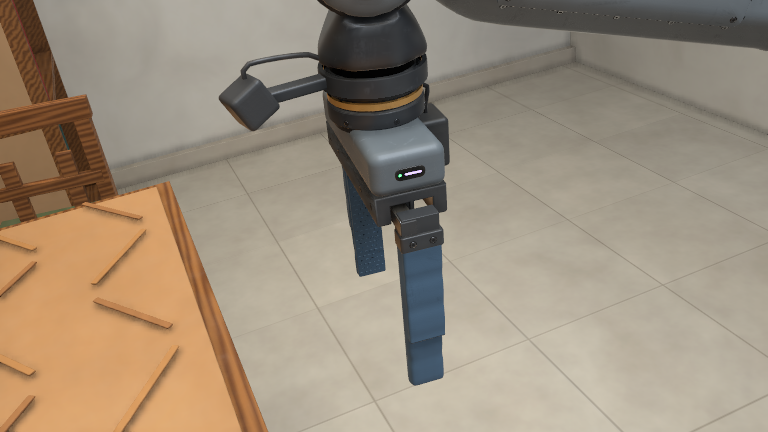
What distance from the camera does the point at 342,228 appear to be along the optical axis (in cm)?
283.9

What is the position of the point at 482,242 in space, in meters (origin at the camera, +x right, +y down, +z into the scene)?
(0.361, 0.097, 2.622)

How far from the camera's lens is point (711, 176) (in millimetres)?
2832

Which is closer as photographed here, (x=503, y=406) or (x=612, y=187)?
(x=503, y=406)

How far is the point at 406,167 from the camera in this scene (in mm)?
424

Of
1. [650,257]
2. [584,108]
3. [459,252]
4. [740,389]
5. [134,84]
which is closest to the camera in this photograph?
[740,389]

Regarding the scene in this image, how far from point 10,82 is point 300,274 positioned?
3.654ft

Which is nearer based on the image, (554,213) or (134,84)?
(554,213)

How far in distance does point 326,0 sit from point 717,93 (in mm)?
3299

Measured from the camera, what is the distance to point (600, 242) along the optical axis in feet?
8.29

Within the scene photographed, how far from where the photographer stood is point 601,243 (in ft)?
8.27

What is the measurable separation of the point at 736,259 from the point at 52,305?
205.7 centimetres

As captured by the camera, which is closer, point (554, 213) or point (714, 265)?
point (714, 265)

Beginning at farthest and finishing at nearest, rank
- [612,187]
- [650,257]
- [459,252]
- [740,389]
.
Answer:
[612,187]
[459,252]
[650,257]
[740,389]

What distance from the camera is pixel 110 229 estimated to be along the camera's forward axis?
140.6 centimetres

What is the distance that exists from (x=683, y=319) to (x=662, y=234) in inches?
18.81

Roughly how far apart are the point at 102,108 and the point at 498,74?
208.8 centimetres

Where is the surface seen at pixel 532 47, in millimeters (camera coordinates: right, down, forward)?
(849, -964, 4094)

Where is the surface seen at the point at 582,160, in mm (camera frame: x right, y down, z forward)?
(857, -240, 3090)

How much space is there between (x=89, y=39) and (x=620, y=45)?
8.628 feet

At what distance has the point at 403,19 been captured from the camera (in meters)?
0.41

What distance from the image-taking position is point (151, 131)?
3.43 metres

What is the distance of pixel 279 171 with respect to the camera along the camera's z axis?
337.9 cm
